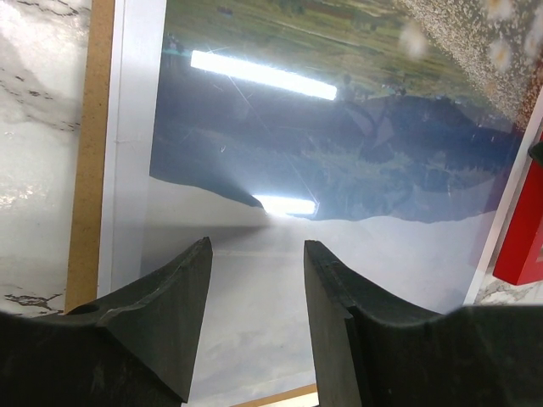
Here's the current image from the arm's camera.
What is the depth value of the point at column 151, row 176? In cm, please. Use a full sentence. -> Measured from the camera, the point at column 151, row 176 is 13.6cm away.
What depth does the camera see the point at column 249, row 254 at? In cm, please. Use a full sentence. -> The camera depth at the point at column 249, row 254 is 17.0cm.
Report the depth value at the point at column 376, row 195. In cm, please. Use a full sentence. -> The distance from the camera to the point at column 376, row 195 comes out to 19.7cm.
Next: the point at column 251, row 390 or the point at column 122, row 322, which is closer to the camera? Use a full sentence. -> Depth-wise, of the point at column 251, row 390 and the point at column 122, row 322, the nearer is the point at column 122, row 322.
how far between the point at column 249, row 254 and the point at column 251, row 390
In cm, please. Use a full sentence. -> The point at column 249, row 254 and the point at column 251, row 390 are 9.2cm apart.
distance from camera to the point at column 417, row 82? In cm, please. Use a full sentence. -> The point at column 417, row 82 lies at roughly 18.4cm from the camera.
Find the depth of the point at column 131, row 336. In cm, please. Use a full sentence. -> The point at column 131, row 336 has a depth from the camera of 6.7cm.
